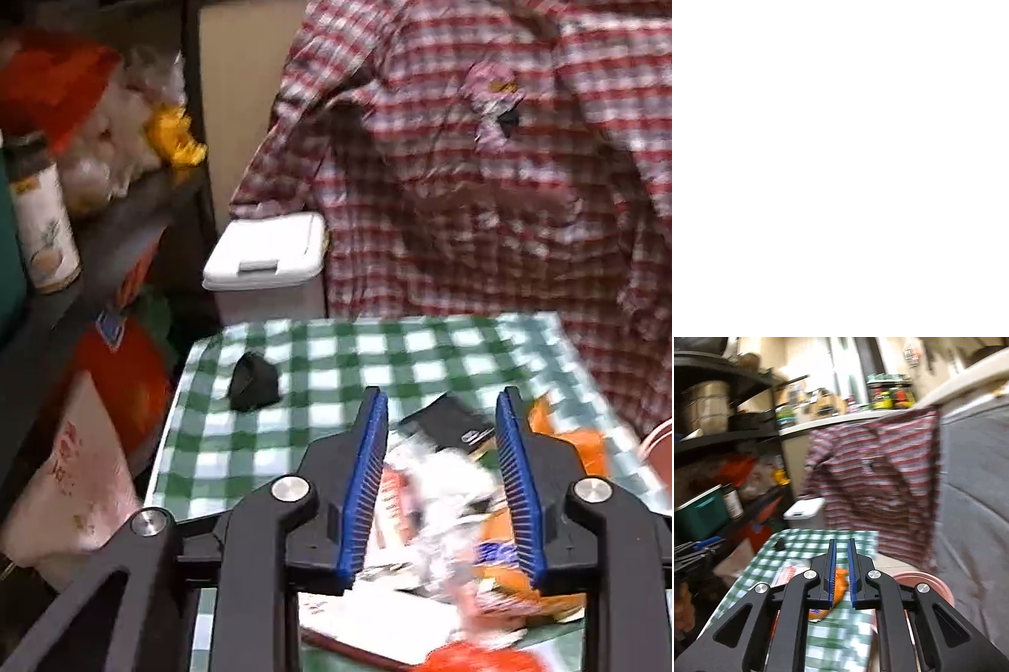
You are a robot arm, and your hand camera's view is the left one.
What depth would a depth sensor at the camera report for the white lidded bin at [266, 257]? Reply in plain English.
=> About 29.5 inches.
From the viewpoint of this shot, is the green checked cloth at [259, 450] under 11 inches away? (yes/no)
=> no
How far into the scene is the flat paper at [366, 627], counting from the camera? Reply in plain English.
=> 10.5 inches from the camera.
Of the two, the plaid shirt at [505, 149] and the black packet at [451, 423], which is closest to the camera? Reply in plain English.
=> It's the black packet.
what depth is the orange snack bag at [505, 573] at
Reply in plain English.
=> Around 9.8 inches.
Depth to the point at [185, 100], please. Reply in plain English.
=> Depth: 30.2 inches.
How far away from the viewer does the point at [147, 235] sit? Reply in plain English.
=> The point at [147, 235] sits about 23.3 inches away.
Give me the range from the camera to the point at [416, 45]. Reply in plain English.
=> It's roughly 27.3 inches from the lens.
